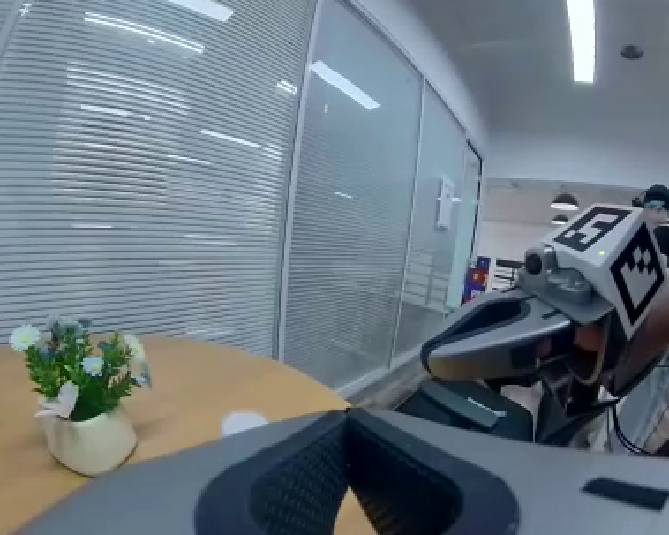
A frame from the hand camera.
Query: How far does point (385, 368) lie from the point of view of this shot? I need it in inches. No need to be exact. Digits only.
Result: 79
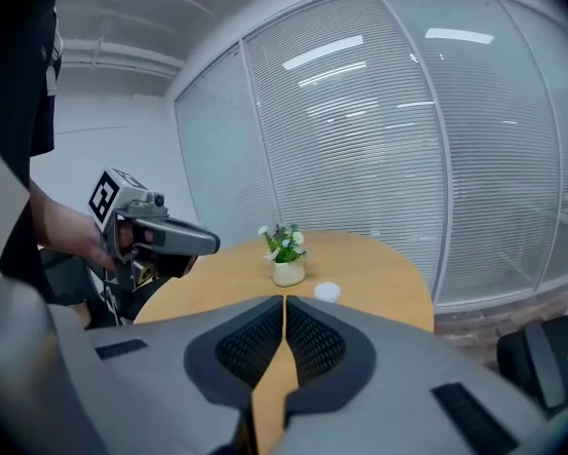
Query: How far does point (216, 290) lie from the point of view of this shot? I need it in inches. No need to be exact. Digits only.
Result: 20
